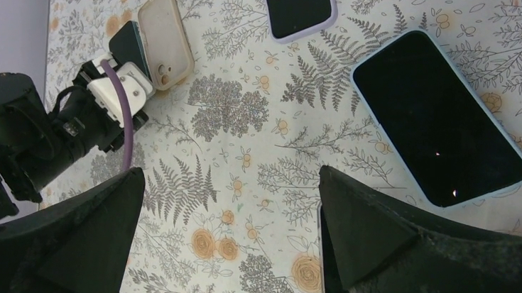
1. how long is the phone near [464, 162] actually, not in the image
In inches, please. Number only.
6
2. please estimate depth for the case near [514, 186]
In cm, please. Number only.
23
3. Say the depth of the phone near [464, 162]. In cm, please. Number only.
25
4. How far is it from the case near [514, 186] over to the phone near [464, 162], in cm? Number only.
3
